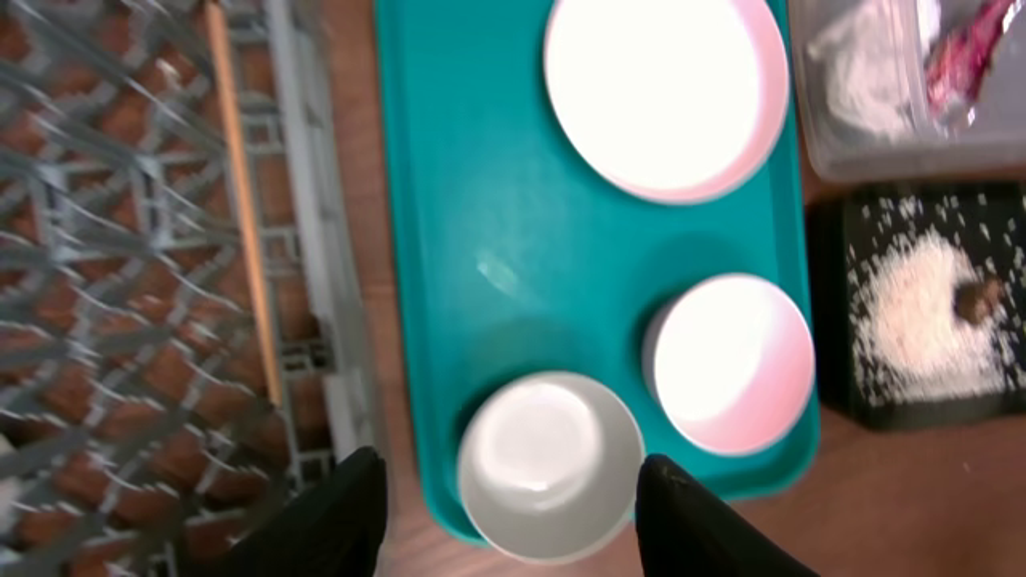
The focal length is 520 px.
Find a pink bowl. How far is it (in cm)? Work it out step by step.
Location: (728, 338)
Edges: (688, 293), (780, 438)
Size in the image = √((780 - 688)² + (438 - 293)²) = 172 px
Actual size ≈ 12.5 cm
Depth = focal length × actual size / size in the image = 520 × 12.5 / 172 = 37.8 cm
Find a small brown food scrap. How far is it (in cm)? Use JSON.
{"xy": [978, 295], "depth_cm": 41.6}
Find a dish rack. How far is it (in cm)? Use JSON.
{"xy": [157, 459], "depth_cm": 31.5}
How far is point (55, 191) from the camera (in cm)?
30.3
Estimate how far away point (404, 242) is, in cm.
34.5
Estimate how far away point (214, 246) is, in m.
0.323
